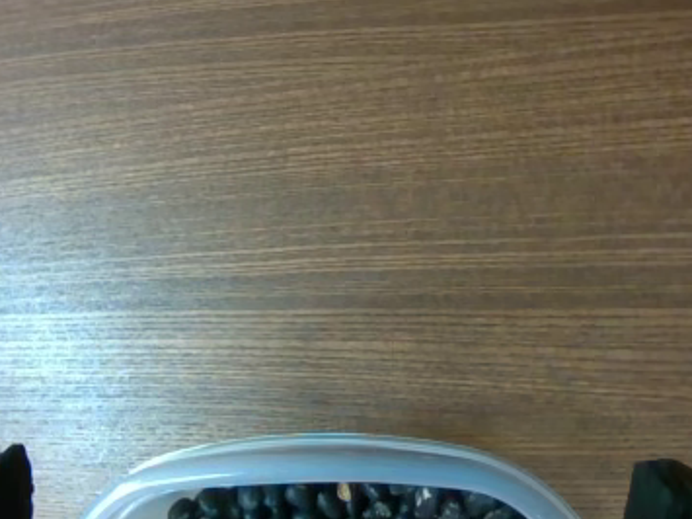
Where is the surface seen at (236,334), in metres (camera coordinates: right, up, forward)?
(-0.047, -0.032, 0.270)

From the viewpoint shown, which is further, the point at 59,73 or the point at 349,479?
the point at 59,73

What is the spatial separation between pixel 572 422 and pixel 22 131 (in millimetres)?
287

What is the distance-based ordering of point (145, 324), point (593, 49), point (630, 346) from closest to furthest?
point (630, 346)
point (593, 49)
point (145, 324)

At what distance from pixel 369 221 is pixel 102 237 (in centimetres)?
12.6

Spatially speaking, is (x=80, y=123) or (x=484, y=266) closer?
(x=484, y=266)

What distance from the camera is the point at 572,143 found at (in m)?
0.254

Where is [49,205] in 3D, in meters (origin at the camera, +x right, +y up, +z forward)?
(-0.143, 0.026, 0.303)

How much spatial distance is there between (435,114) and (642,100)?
0.082m

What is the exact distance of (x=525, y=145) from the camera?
258 millimetres

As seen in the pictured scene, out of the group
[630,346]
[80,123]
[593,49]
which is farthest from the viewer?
[80,123]

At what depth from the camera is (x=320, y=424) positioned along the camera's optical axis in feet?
0.838

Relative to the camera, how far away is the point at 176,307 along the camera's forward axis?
0.914 ft

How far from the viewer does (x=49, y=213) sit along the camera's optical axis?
302mm

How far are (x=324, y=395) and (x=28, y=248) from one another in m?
0.162

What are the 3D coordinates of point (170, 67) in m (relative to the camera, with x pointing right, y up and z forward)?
(-0.084, 0.092, 0.302)

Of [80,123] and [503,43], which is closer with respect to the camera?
[503,43]

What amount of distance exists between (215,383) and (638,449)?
0.167 meters

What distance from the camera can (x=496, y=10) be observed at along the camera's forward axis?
272mm

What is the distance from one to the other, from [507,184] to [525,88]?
0.042 m

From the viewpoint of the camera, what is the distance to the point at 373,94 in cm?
27.7

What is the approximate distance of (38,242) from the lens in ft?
0.985

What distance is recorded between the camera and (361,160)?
27.2cm
